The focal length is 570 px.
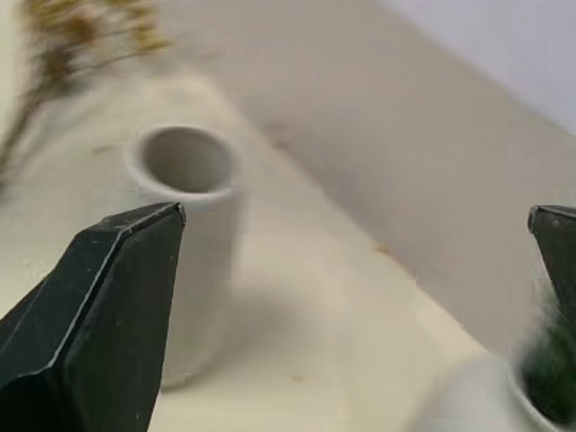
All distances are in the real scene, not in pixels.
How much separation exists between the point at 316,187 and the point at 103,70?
0.732 feet

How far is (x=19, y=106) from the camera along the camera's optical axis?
0.458 meters

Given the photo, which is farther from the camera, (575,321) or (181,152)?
(181,152)

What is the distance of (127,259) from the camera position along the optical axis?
3.03 inches

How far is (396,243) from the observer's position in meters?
0.481

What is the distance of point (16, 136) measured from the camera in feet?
1.407

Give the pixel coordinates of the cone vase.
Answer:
(185, 237)

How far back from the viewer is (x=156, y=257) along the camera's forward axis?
0.090 metres

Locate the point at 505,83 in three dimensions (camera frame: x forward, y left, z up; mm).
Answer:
(725, -286, 174)

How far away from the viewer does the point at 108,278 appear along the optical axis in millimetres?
71

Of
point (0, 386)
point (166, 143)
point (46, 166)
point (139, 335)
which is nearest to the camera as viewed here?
point (0, 386)

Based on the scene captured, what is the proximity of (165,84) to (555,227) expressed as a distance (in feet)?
1.606

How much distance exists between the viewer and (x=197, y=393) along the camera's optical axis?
1.109 feet

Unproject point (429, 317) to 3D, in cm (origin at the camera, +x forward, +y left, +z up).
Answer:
(43.3, -10.6, -7.5)

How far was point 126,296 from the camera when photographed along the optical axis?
0.076 metres

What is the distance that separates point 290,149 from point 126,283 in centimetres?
45.8

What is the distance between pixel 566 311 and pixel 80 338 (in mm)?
75

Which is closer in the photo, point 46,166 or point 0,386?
point 0,386
